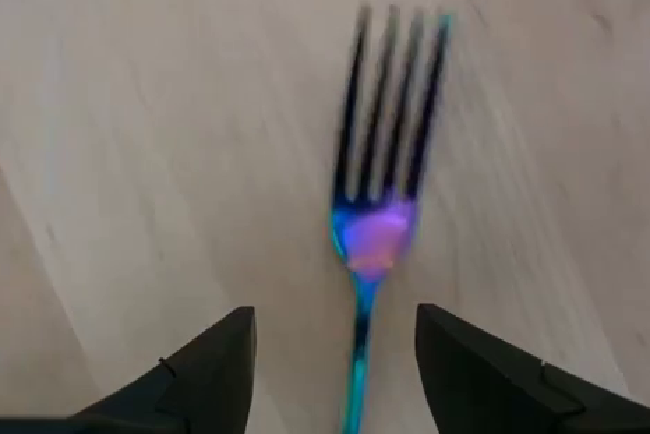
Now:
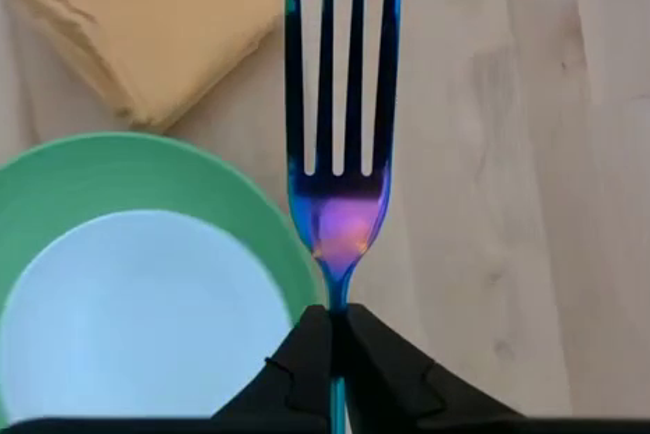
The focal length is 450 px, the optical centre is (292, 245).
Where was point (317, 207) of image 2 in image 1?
moved
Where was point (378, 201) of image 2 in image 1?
moved
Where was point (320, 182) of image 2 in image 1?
moved
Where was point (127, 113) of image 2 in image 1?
out of view
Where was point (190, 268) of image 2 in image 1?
out of view
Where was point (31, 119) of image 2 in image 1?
out of view
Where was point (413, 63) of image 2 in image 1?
[223, 104]
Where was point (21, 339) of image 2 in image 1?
out of view
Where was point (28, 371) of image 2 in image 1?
out of view
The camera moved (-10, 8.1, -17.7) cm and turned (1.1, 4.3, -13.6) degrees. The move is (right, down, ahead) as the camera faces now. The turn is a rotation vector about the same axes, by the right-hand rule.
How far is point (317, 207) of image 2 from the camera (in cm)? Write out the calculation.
In image 1: it moved, so can't triangulate
Depth by eye ≈ 10.0 cm
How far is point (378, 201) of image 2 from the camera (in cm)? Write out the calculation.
In image 1: it moved, so can't triangulate
Depth by eye ≈ 10.1 cm
